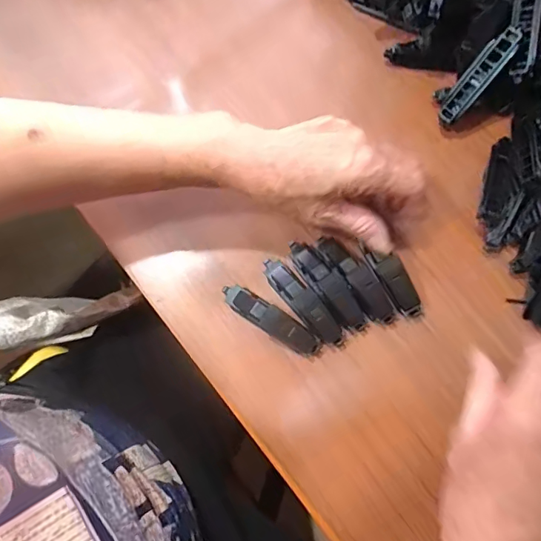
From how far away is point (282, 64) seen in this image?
0.41 metres

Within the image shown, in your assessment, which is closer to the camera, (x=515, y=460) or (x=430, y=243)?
(x=515, y=460)

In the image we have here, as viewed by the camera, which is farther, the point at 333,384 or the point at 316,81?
the point at 316,81

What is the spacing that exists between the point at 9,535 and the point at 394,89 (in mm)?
411

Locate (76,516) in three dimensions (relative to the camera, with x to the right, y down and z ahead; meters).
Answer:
(-0.109, 0.138, 0.267)

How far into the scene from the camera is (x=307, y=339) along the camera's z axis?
1.132 feet

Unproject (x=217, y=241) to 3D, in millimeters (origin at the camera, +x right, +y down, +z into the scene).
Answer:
(-42, -23, 376)

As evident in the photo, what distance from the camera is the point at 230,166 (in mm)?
293

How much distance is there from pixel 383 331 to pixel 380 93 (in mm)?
205

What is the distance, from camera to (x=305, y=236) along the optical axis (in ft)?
1.21

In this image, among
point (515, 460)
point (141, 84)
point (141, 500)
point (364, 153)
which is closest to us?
point (515, 460)

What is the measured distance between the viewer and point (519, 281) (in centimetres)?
36.5

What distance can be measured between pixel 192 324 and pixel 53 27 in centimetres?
29.1

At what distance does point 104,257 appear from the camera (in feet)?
2.98

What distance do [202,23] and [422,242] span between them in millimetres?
262

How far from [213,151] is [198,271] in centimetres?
11.2

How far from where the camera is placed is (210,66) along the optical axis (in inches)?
15.94

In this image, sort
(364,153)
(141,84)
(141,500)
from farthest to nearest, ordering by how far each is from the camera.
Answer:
(141,84)
(141,500)
(364,153)

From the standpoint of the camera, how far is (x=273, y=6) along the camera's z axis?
0.42m

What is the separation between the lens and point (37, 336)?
1.425 ft

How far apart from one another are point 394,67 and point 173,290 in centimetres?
26.8

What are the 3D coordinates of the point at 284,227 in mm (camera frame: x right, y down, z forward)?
(11, -33, 370)

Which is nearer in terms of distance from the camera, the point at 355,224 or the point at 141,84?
the point at 355,224
